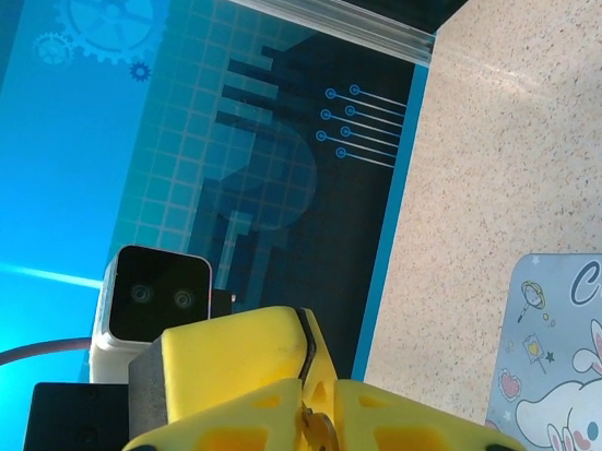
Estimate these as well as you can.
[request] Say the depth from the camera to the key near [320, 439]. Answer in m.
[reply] 0.081 metres
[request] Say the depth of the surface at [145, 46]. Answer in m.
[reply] 0.665 metres
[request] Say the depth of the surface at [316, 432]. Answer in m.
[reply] 0.082 metres
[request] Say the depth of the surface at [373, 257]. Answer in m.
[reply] 0.724 metres
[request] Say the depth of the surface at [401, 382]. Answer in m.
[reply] 0.516 metres
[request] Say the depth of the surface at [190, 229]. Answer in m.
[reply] 0.667 metres
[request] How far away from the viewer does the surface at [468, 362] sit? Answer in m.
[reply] 0.402 metres
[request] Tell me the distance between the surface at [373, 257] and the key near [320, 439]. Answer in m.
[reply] 0.654 metres
